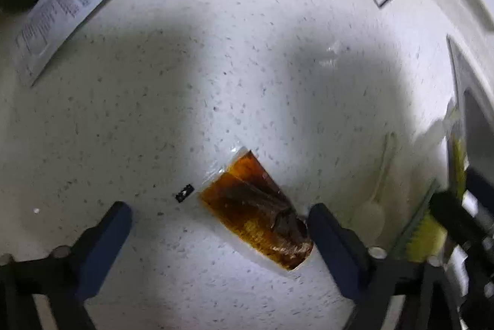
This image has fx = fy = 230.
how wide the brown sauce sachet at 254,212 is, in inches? 1.1
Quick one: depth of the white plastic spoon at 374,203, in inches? 4.4
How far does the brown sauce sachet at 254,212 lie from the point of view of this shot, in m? 0.096
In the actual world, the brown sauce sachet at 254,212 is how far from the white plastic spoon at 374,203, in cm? 8.1
